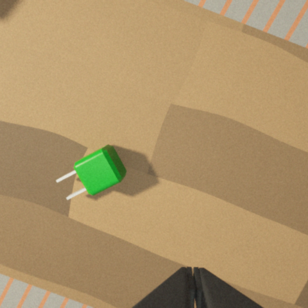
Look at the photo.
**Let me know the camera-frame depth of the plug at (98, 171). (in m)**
The plug at (98, 171) sits 0.205 m from the camera.

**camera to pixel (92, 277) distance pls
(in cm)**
The camera sees pixel (92, 277) at a depth of 24.3 cm.

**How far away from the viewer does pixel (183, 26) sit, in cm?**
Seen from the camera, pixel (183, 26) lies at a depth of 20.6 cm.

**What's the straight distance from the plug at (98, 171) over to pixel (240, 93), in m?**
The direct distance between the plug at (98, 171) and pixel (240, 93) works out to 0.100 m.

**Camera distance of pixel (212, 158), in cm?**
From the lens, pixel (212, 158) is about 21.9 cm away.

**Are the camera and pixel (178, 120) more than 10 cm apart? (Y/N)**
Y.

